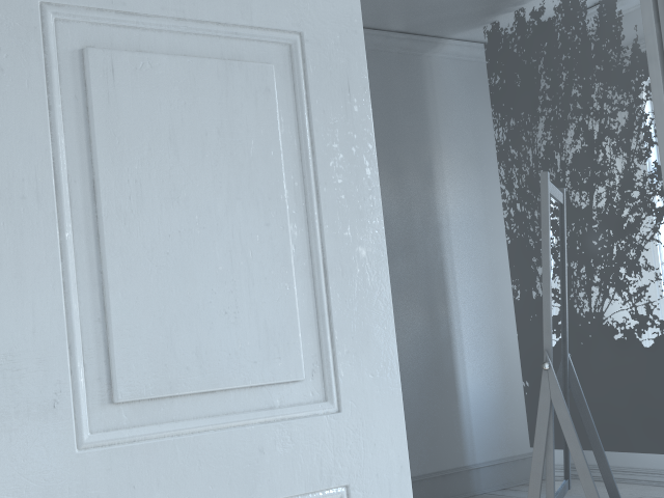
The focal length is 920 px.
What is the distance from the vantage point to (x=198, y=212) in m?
1.33

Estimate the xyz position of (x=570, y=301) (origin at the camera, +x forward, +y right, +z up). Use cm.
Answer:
(516, 133, -29)

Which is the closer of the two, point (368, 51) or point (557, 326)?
point (557, 326)

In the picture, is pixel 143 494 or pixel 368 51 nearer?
pixel 143 494

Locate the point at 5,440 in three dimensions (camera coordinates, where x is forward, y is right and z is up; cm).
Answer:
(114, -41, -24)

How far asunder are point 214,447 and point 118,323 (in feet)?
0.74

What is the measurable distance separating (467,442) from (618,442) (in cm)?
99

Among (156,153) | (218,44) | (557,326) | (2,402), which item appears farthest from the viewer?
(557,326)

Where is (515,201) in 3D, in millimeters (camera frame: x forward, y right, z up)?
(5486, 1081, 277)

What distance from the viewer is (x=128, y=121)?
129cm

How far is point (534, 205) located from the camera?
536 cm

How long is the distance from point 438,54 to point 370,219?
456cm

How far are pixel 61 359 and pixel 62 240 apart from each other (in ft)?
0.52

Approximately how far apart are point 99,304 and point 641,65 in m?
4.10

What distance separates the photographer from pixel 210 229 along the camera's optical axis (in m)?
1.34

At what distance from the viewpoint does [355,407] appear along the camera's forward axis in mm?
1437

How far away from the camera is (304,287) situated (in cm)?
143

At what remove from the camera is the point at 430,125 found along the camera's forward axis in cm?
577

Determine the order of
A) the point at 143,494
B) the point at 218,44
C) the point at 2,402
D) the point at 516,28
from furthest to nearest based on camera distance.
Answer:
1. the point at 516,28
2. the point at 218,44
3. the point at 143,494
4. the point at 2,402

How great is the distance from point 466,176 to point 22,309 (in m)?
4.90

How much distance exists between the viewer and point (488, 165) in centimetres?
600

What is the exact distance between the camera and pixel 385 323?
149 centimetres

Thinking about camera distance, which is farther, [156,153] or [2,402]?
[156,153]
